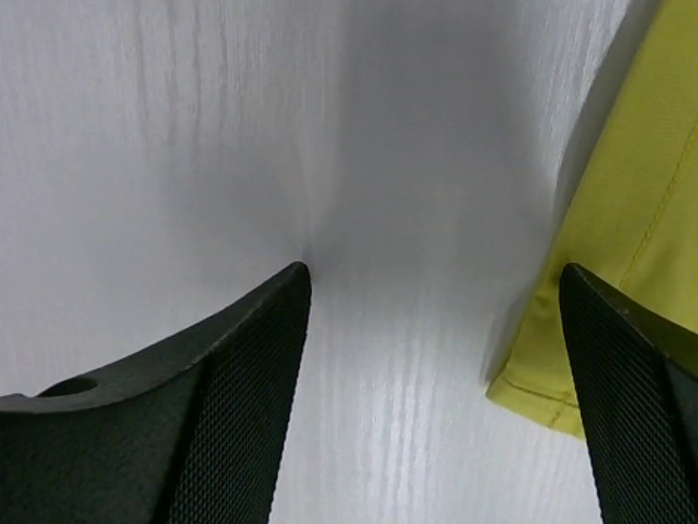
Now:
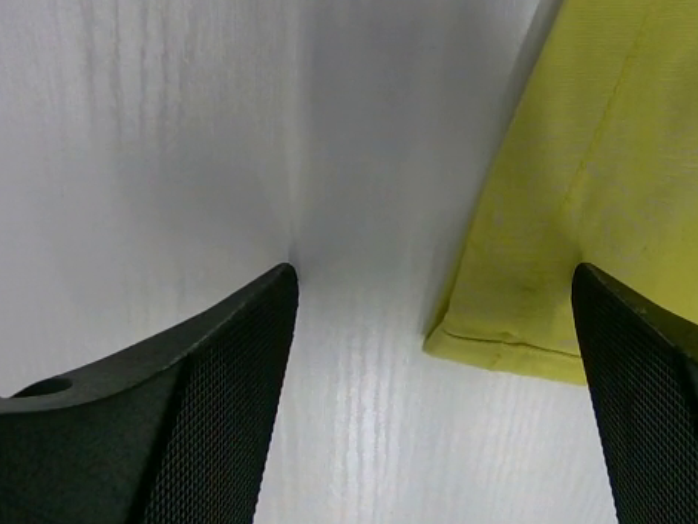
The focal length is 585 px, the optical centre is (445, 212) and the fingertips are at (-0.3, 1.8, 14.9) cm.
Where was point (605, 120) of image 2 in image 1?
[667, 191]
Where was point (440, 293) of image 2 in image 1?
[504, 341]
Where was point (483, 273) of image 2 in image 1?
[547, 328]
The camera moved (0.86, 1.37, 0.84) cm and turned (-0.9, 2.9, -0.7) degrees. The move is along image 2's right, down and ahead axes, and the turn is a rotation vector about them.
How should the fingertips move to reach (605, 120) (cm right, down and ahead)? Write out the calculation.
Same point in image 1: (667, 191)
Lens distortion: small
Without the rotation = (667, 191) rotated by (0.9, -2.9, 0.7) degrees = (634, 185)
Shift in y = 185 - 120 = 65 px
Pixels from centre = 185 - 212 = -27 px
Depth = (focal length × move down - pixels from centre × move ahead) / shift = (585 × 1.37 - (-27) × 0.84) / 65 = (801.45 - (-22.68)) / 65 = 824.13 / 65 = 12.7 cm
Right of the camera = (x - centre x) × depth / focal length = (605 - 445) × 12.7 / 585 = 3.5 cm
Down from the camera = (y - centre y) × depth / focal length = (120 - 212) × 12.7 / 585 = -2.0 cm
Offset = (right, down, depth) - fingertips = (3.5, -2.0, 12.7) - (-0.3, 1.8, 14.9) = (3.8, -3.8, -2.2) cm
Between the fingers? no
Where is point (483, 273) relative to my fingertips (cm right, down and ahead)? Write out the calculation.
Same point in image 1: (547, 328)
Lens distortion: small
Without the rotation = (547, 328) rotated by (0.9, -2.9, 0.7) degrees = (515, 319)
Shift in y = 319 - 273 = 46 px
Pixels from centre = 319 - 212 = 107 px
Depth = (focal length × move down - pixels from centre × move ahead) / shift = (585 × 1.37 - 107 × 0.84) / 46 = (801.45 - 89.88) / 46 = 711.57 / 46 = 15.5 cm
Right of the camera = (x - centre x) × depth / focal length = (483 - 445) × 15.5 / 585 = 1.0 cm
Down from the camera = (y - centre y) × depth / focal length = (273 - 212) × 15.5 / 585 = 1.6 cm
Offset = (right, down, depth) - fingertips = (1.0, 1.6, 15.5) - (-0.3, 1.8, 14.9) = (1.3, -0.2, 0.6) cm
Between the fingers? maybe
